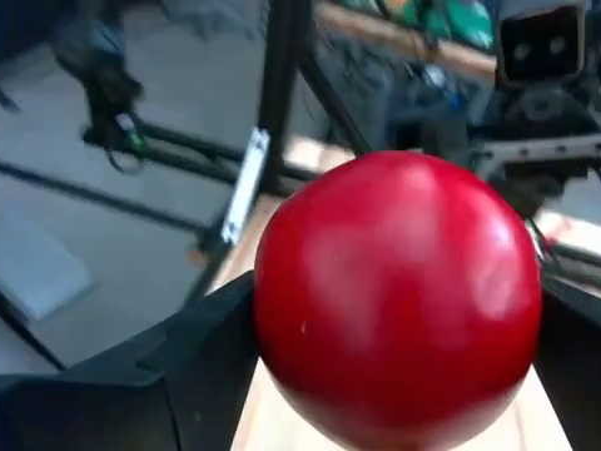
The distance separating the round red toy fruit at pixel (398, 293) from the fingertips is four centimetres.
